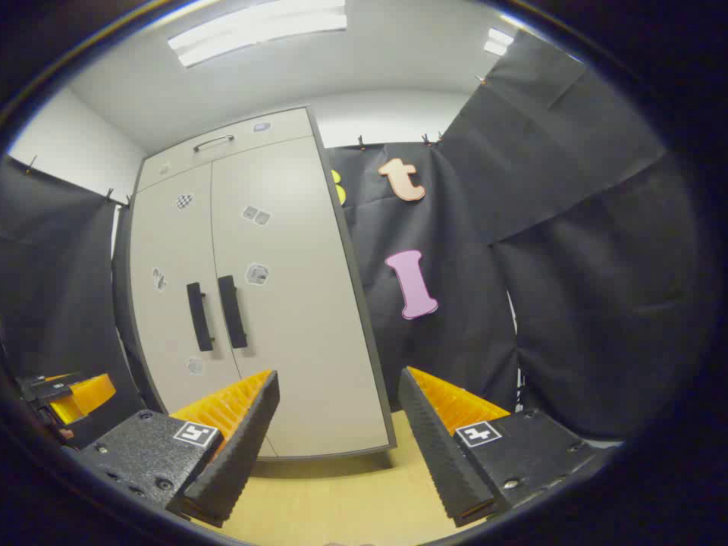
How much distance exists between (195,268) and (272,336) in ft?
0.756

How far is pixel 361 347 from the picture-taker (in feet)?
1.383

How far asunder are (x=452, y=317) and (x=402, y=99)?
165.9 cm

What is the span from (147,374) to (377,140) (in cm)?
157.1

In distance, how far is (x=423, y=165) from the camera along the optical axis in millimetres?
1156

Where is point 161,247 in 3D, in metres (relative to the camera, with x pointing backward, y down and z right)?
(-0.408, -0.071, -0.459)

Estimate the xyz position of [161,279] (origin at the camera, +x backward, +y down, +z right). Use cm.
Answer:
(-39.6, 1.3, -44.4)

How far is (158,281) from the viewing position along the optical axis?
0.395 meters

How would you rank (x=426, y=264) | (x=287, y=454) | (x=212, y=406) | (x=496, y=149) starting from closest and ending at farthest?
(x=212, y=406)
(x=287, y=454)
(x=496, y=149)
(x=426, y=264)

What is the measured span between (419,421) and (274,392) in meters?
0.087

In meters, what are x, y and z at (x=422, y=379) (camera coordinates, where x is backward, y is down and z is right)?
(-0.126, 0.070, 0.035)

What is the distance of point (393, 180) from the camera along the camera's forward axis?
1.138 meters

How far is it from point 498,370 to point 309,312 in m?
1.045

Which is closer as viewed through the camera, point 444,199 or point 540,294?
point 540,294

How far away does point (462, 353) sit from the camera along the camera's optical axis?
3.315 ft

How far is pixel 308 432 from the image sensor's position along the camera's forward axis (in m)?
0.379

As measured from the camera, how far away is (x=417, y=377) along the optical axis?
13.0cm

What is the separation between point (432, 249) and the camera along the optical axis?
1.070 m

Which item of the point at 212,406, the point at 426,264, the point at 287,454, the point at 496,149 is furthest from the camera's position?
the point at 426,264

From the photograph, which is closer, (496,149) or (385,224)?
(496,149)

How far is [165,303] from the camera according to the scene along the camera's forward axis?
0.389 meters

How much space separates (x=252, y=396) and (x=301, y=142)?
22.89 inches

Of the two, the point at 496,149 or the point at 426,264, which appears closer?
the point at 496,149
